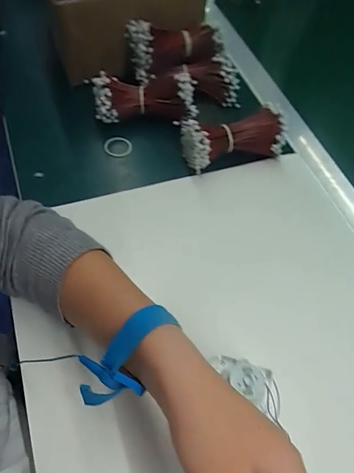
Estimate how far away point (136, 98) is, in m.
0.444
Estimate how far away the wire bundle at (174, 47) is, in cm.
47.3
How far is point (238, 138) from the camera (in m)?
0.413
